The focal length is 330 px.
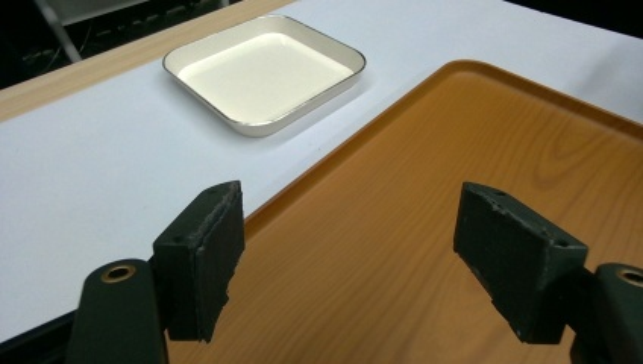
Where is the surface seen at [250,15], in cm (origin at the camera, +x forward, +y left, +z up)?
(45.5, 9.6, 23.0)

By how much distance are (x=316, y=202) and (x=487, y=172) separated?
12.9 centimetres

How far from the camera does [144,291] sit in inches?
2.38

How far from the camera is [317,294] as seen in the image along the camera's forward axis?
180 millimetres

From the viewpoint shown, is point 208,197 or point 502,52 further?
point 502,52

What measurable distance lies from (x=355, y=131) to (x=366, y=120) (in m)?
0.017

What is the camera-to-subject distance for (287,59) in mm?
345

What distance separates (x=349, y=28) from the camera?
0.397 m

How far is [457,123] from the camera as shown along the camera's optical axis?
0.276 metres

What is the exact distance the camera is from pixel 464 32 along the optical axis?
0.394 meters

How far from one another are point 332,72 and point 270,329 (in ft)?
0.818

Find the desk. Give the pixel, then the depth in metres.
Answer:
(82, 188), 0.230 metres

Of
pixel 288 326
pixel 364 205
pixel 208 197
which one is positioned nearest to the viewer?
pixel 208 197

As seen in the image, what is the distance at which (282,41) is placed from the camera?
0.366 metres

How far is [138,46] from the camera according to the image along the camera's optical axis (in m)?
0.396

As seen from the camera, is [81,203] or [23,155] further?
[23,155]

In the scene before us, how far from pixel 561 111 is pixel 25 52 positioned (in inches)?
67.42

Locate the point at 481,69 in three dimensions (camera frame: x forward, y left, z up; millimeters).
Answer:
(318, -158, 110)

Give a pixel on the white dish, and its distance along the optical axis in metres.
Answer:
(261, 72), 0.329 metres
